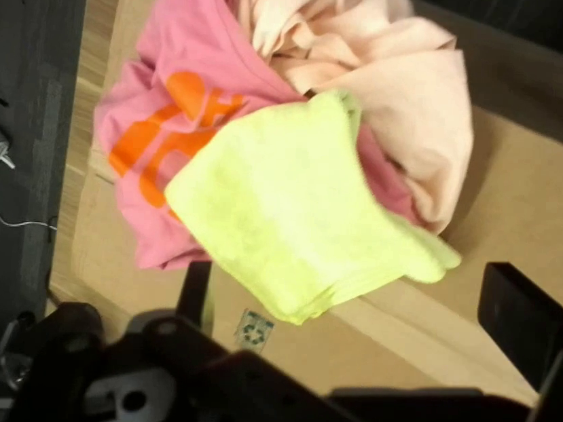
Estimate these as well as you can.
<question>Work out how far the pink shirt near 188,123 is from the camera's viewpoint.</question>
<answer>~35.6 cm.</answer>
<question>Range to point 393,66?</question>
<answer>~32.0 cm.</answer>
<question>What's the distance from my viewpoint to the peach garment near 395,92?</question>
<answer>~32.3 cm.</answer>
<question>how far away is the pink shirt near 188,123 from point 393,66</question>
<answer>~14.5 cm.</answer>
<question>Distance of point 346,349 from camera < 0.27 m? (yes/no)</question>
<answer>No.</answer>
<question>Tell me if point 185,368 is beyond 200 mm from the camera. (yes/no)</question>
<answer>No.</answer>
